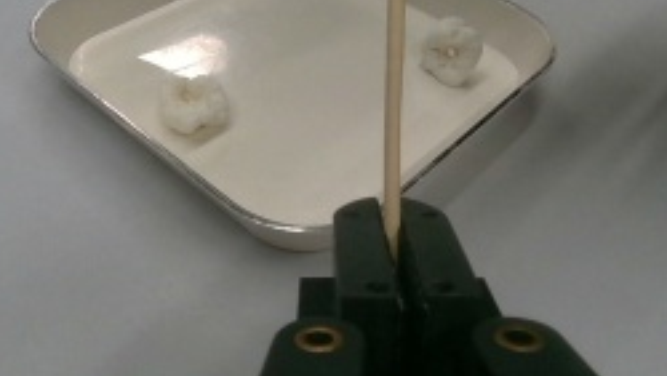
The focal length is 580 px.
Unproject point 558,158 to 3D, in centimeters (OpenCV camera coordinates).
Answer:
(7.9, -1.0, 20.4)

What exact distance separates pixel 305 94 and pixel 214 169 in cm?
4.9

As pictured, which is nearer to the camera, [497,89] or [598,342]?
[598,342]

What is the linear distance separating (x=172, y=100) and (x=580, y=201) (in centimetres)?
13.8

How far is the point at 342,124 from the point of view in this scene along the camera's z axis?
0.204 metres

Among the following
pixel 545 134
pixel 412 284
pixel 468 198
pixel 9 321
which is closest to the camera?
pixel 412 284

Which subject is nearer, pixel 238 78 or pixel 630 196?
pixel 630 196

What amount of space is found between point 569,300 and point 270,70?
13.2 cm

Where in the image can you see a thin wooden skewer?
(396, 54)

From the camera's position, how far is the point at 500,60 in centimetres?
23.6

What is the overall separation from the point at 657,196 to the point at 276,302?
13.3 cm

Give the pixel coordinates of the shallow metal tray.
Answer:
(294,225)

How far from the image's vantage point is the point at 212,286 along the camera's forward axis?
0.515 ft

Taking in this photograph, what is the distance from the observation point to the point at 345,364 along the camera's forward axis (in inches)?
2.54

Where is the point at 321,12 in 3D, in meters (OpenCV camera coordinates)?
(-0.005, -0.075, 0.251)

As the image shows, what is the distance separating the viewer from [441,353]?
0.241ft

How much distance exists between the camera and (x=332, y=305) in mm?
81

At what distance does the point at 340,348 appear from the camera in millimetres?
67

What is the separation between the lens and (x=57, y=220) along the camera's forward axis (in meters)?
0.168
